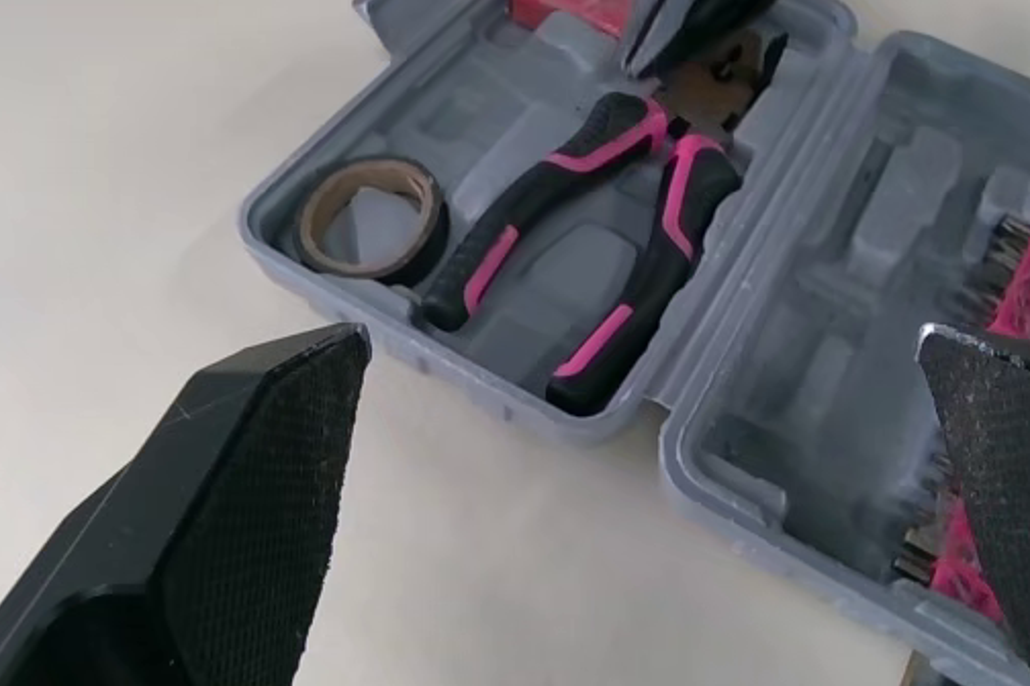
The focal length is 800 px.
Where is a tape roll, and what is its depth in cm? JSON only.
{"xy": [395, 176], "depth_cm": 23.7}
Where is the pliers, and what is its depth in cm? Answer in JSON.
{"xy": [699, 105], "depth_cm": 26.3}
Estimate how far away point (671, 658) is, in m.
0.182
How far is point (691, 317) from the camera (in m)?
0.216
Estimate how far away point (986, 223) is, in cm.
25.3
